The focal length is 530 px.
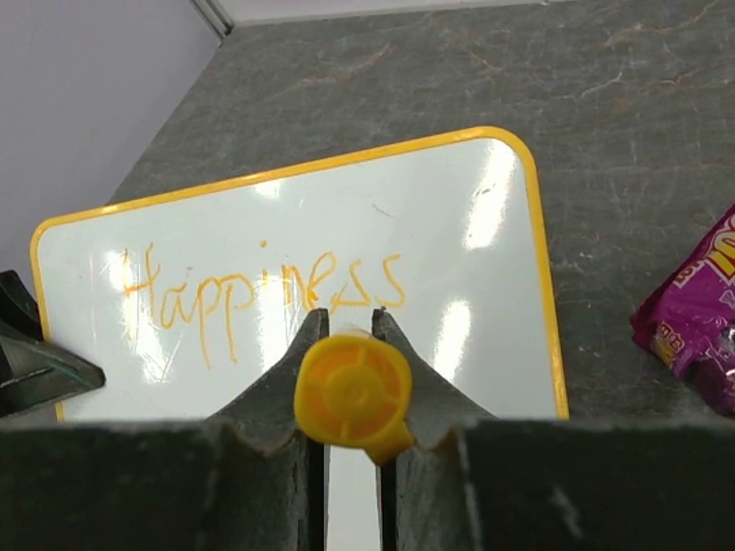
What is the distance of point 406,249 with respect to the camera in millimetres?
280

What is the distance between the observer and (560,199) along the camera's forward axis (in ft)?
1.40

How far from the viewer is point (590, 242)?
399mm

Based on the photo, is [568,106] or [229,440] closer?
[229,440]

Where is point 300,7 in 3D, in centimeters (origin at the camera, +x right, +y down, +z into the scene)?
(-9.9, -39.4, 76.5)

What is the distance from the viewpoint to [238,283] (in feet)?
1.05

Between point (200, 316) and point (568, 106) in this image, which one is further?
point (568, 106)

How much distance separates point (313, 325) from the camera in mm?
132

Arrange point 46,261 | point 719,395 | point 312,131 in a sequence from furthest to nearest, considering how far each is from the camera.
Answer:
point 312,131 → point 46,261 → point 719,395

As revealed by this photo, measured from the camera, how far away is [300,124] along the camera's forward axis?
24.88 inches

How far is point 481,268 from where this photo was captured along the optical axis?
0.27 metres

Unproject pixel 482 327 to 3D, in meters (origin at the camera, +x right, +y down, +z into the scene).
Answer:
(0.058, 0.026, 0.269)

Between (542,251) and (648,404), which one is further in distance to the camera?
(648,404)

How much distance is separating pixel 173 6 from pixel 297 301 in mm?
737

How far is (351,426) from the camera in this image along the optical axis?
0.08 metres

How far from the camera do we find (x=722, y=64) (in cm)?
42.2

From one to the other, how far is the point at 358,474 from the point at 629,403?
0.575 ft

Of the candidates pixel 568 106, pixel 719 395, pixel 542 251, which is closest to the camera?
pixel 542 251

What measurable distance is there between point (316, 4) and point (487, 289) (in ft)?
2.08

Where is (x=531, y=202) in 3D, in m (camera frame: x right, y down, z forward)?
(0.079, -0.035, 0.256)

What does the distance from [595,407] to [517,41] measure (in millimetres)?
378

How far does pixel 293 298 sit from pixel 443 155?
11.6 cm

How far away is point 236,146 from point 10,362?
15.33 inches
